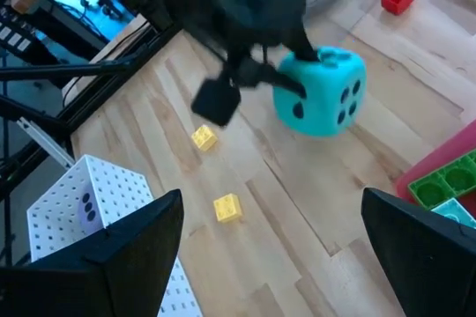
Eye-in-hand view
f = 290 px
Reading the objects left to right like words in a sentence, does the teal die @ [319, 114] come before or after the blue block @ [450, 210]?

Before.

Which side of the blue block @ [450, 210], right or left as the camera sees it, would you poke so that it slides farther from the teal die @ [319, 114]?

Left.

